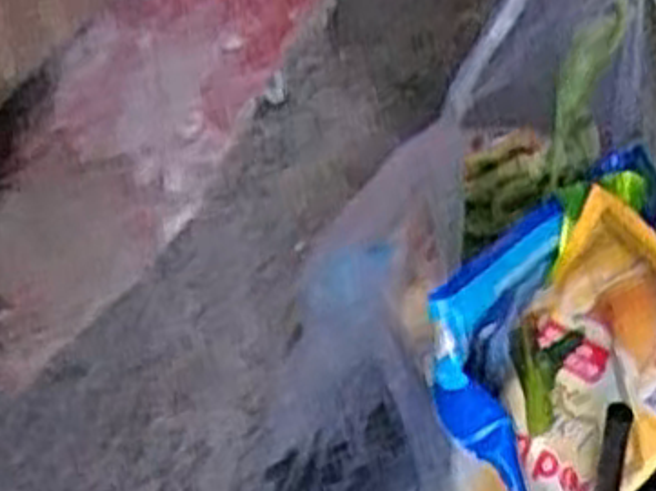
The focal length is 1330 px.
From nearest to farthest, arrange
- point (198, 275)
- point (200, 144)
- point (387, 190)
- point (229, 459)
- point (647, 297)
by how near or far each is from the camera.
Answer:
1. point (200, 144)
2. point (647, 297)
3. point (387, 190)
4. point (229, 459)
5. point (198, 275)

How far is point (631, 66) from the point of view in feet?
1.715

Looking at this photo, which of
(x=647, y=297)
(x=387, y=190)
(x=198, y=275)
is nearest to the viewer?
(x=647, y=297)

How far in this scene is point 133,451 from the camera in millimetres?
700

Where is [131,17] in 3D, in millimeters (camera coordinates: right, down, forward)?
(-37, -43, 259)

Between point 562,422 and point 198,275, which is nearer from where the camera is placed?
point 562,422

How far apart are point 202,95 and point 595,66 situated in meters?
0.316

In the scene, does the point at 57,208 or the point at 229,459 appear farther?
the point at 229,459

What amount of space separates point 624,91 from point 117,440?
1.096 ft

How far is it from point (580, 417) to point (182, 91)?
0.263m

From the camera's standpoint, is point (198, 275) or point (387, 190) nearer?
point (387, 190)

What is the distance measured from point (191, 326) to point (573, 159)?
0.295 metres

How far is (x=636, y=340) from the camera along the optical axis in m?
0.451

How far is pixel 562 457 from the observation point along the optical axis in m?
0.472

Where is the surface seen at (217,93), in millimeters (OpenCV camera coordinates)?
(-20, -27, 241)

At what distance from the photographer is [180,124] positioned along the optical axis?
24.1cm

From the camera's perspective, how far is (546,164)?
538 mm

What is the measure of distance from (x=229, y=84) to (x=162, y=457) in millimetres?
485

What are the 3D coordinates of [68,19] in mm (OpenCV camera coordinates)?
(-47, -41, 245)

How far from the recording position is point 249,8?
0.250 m

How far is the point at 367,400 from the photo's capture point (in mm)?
548

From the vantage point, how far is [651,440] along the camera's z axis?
437mm

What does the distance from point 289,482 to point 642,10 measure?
0.243 m
